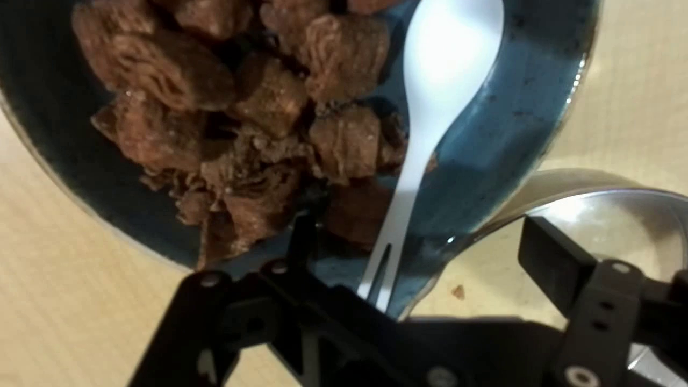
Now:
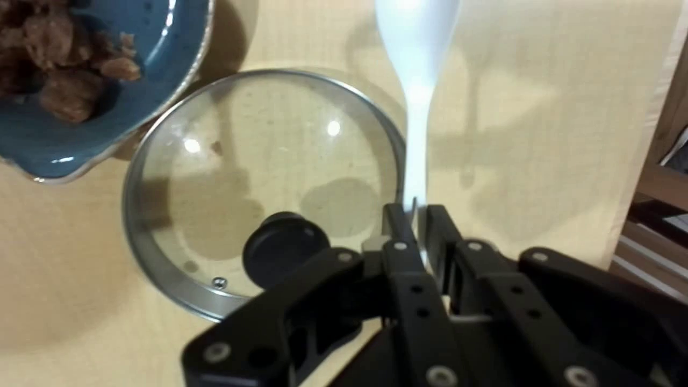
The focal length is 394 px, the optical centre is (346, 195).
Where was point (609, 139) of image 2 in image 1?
out of view
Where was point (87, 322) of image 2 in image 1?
out of view
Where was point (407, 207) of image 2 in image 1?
moved
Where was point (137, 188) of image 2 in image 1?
hidden
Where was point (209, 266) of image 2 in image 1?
out of view
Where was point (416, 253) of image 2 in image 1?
on the gripper
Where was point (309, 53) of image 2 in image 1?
[588, 158]
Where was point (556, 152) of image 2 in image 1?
out of view
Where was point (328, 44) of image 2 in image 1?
[616, 141]
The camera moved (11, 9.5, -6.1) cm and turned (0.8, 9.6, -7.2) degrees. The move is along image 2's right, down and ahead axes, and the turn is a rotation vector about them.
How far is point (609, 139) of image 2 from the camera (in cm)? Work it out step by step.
Same point in image 1: out of view, so can't triangulate
Depth by eye ≈ 36.3 cm
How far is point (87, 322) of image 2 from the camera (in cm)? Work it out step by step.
Same point in image 1: out of view, so can't triangulate
Depth by eye ≈ 32.6 cm
